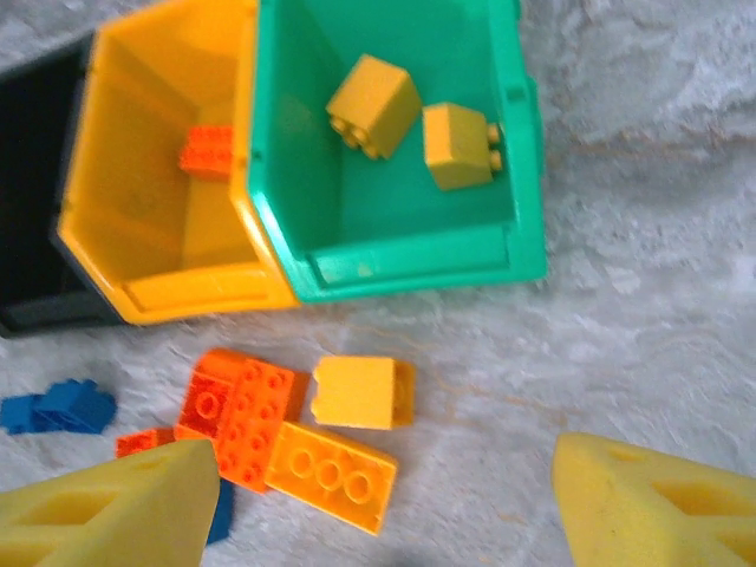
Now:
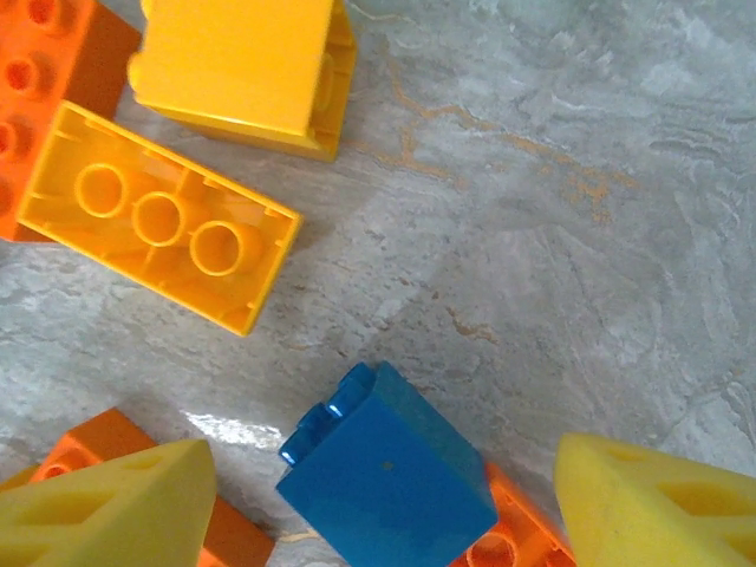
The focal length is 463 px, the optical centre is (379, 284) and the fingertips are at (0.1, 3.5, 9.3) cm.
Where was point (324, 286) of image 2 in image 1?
[418, 499]
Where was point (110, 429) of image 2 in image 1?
out of view
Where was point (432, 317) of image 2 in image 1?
[484, 511]
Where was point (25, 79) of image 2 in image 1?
[266, 414]
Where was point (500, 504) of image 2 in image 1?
out of view
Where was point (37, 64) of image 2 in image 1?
[271, 405]
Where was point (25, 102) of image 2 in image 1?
[266, 424]
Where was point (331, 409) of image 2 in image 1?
out of view
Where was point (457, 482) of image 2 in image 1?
out of view
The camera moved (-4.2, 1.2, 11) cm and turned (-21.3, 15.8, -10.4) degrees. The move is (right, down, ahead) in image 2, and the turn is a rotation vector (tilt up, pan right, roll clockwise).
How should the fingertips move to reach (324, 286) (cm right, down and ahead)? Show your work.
Same point in image 1: (418, 499)
Lens distortion: small
Corrected for the turn = (418, 499) rotated by (21.3, -15.8, 10.4) degrees = (269, 308)
Disparity in x = 269 - 324 = -55 px
Pixels from centre = 269 - 379 = -110 px
Depth = (focal length * move right - pixels from centre * move ahead) / disparity = (463 * (-4.2) - (-110) * 11) / (-55) = (-1944.6 - (-1210)) / (-55) = -734.6 / (-55) = 13.4 cm
Right of the camera = (x - centre x) * depth / focal length = (324 - 379) * 13.4 / 463 = -1.6 cm
Down from the camera = (y - centre y) * depth / focal length = (286 - 284) * 13.4 / 463 = 0.1 cm
From the fingertips = (right, down, depth) - fingertips = (-1.6, 0.1, 13.4) - (0.1, 3.5, 9.3) = (-1.7, -3.4, 4.1) cm
Between the fingers? no
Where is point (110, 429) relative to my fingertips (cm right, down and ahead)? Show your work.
Same point in image 1: out of view, so can't triangulate
Estimated depth ≈ 12.9 cm
Right of the camera = (x - centre x) * depth / focal length = (110 - 379) * 12.9 / 463 = -7.5 cm
Down from the camera = (y - centre y) * depth / focal length = (429 - 284) * 12.9 / 463 = 4.0 cm
From the fingertips = (right, down, depth) - fingertips = (-7.5, 4.0, 12.9) - (0.1, 3.5, 9.3) = (-7.6, 0.5, 3.6) cm
Between the fingers? no
